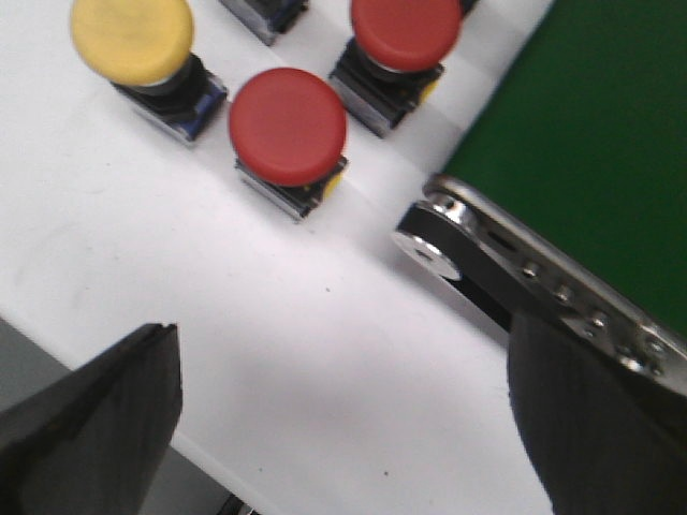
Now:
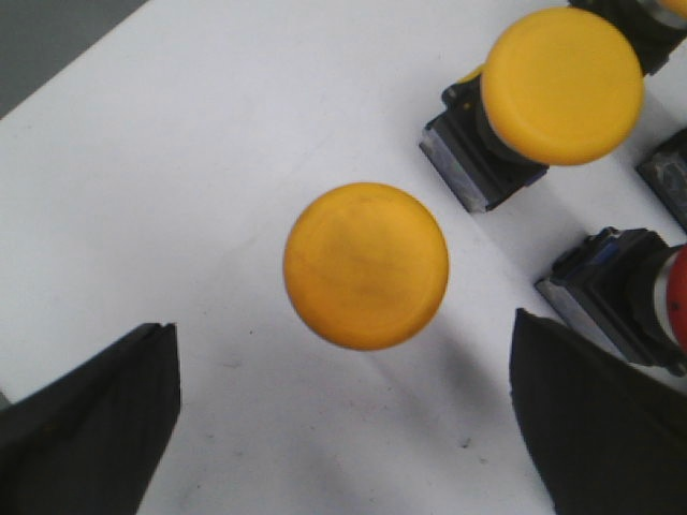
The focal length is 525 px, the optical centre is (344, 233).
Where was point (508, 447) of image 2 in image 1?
[325, 216]
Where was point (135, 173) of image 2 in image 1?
out of view
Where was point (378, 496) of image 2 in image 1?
[229, 267]
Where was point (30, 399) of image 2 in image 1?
on the gripper
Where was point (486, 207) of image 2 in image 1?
[269, 28]
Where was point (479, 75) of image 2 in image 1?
out of view
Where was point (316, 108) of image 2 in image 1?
out of view
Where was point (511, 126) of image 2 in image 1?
out of view
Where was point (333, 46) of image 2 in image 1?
out of view
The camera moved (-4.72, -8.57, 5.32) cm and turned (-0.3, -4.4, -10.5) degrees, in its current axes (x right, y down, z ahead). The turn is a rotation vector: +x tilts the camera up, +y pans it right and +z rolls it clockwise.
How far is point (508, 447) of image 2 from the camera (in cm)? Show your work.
Match in image 1: (325, 216)
Lens distortion: small
Corrected for the turn = (325, 216) rotated by (0.3, 4.4, 10.5) degrees = (369, 214)
Shift in y = 214 - 447 = -233 px
Pixels from centre = 214 - 233 = -19 px
Depth = (focal length * move down - pixels from centre * move ahead) / shift = (525 * (-8.57) - (-19) * 5.32) / (-233) = (-4499.25 - (-101.08)) / (-233) = -4398.17 / (-233) = 18.9 cm
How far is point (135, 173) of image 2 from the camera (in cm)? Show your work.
Match in image 1: out of view, so can't triangulate
Estimated depth: about 19.4 cm
